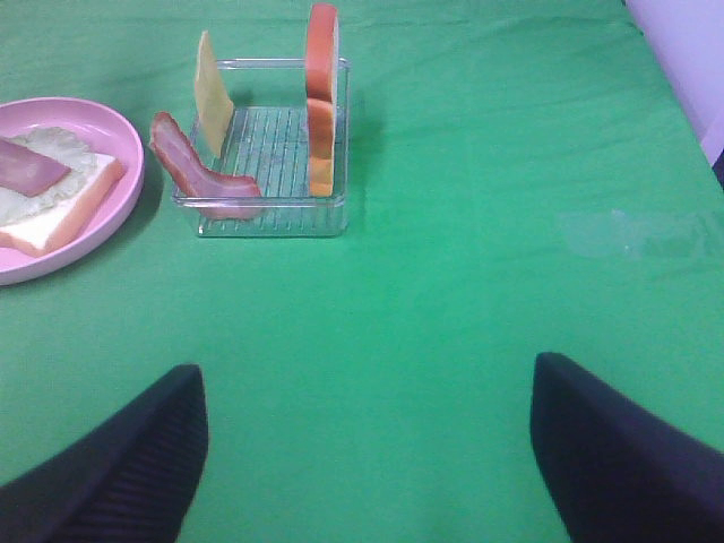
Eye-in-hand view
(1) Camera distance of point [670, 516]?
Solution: 7.3 centimeters.
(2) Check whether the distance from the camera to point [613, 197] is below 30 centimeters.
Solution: Nope.
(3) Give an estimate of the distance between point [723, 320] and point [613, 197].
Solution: 13.2 centimeters.
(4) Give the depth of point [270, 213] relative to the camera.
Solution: 45.9 centimeters.
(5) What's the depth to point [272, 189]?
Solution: 49.9 centimeters.
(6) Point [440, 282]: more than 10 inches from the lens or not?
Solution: Yep.
